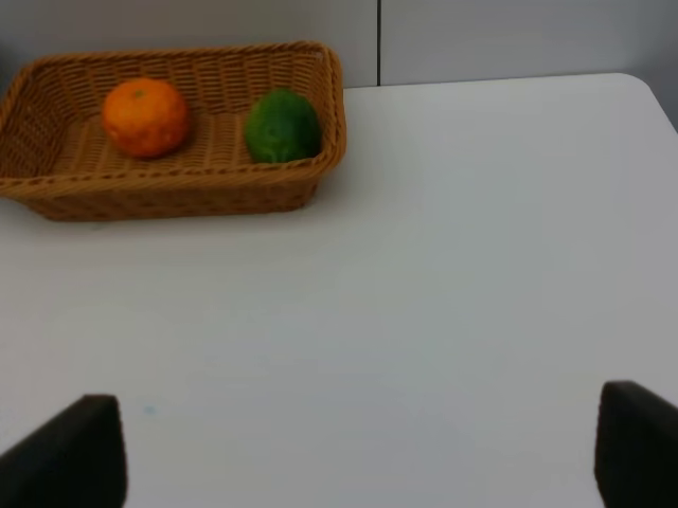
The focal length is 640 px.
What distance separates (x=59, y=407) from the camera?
1.376ft

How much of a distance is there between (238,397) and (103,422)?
316 mm

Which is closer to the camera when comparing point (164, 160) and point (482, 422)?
point (482, 422)

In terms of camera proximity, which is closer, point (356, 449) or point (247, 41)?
point (356, 449)

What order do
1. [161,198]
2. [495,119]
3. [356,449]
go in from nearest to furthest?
[356,449] < [161,198] < [495,119]

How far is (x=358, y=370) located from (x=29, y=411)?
216mm

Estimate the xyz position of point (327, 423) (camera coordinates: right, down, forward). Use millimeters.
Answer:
(-6, 103, 402)

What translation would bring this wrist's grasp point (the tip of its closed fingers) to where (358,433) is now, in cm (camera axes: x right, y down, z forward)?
(0.8, 7.7, 27.8)

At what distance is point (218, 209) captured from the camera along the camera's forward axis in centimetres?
53.0

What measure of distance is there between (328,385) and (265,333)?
64 mm

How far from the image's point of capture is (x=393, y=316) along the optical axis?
18.08 inches

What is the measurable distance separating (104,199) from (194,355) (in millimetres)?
152

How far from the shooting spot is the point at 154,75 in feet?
2.017

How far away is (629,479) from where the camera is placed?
0.107 m

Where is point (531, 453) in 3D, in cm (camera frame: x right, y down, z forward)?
(11.5, 11.5, 38.3)

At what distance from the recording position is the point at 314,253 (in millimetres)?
508

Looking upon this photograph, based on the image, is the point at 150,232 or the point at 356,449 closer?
the point at 356,449

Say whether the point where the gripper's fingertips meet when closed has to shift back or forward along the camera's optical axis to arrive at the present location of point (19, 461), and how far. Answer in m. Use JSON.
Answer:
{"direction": "back", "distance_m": 0.028}

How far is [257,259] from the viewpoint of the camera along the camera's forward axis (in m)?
0.505

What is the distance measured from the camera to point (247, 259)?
1.659 ft

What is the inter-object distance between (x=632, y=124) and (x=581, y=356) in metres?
0.286

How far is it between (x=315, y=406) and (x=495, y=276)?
0.171 meters

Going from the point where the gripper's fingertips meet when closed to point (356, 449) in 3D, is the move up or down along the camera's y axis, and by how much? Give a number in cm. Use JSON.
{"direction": "down", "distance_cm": 8.5}

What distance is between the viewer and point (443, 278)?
482mm

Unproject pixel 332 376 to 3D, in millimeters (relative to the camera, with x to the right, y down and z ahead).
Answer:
(-4, 78, 427)

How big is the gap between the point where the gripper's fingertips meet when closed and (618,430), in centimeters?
4.4

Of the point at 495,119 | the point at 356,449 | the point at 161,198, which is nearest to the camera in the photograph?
the point at 356,449
